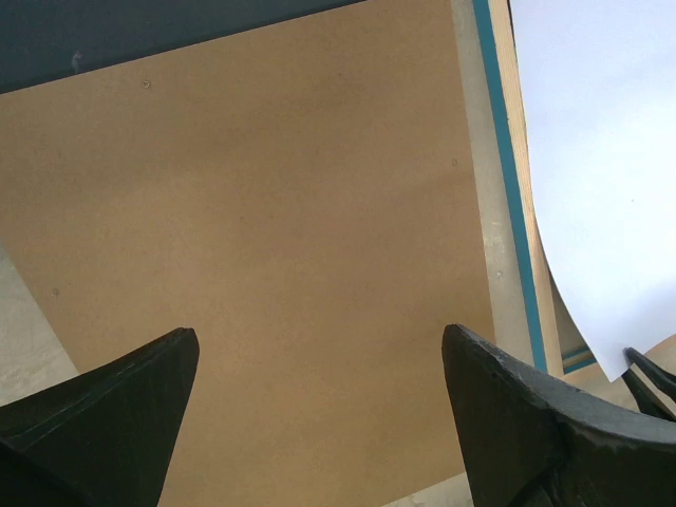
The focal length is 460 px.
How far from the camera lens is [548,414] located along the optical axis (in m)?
0.08

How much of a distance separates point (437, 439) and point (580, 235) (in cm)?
22.1

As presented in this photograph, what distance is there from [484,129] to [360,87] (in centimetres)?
12.2

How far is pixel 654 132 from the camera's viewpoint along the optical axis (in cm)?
38.5

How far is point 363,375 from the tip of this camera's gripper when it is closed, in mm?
227

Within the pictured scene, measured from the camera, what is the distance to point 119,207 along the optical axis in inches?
10.98

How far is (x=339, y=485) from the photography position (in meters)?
0.40

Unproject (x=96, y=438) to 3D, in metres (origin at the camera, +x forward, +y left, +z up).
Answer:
(0.086, 0.046, -0.035)

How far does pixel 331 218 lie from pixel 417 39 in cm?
12.6

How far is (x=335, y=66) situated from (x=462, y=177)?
117mm

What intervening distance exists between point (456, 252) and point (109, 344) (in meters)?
0.25

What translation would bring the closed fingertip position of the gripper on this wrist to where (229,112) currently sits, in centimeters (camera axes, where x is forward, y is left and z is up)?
(12.9, 6.0, 11.2)

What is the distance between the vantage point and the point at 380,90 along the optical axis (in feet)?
0.95

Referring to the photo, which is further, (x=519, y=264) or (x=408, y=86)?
(x=519, y=264)

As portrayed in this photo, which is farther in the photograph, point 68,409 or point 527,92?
point 527,92

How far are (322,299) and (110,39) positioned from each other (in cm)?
20.8

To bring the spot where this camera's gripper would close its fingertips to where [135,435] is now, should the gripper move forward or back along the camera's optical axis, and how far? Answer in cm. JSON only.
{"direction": "back", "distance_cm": 4.6}

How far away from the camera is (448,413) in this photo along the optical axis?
39.7 centimetres

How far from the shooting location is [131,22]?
256mm

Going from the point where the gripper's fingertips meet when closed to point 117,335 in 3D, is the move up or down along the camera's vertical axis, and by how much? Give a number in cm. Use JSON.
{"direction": "down", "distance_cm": 2.8}

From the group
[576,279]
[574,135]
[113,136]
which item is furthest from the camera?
[576,279]

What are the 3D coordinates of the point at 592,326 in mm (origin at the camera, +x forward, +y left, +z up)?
(415, -236, -68)

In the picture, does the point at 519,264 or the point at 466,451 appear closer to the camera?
the point at 466,451

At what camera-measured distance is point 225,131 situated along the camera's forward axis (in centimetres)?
27.9

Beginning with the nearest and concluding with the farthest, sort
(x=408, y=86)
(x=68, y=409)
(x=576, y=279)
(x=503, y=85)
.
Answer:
1. (x=68, y=409)
2. (x=408, y=86)
3. (x=503, y=85)
4. (x=576, y=279)

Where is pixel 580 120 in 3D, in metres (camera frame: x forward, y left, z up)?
(0.369, -0.199, 0.109)

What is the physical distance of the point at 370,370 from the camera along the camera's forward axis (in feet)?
1.19
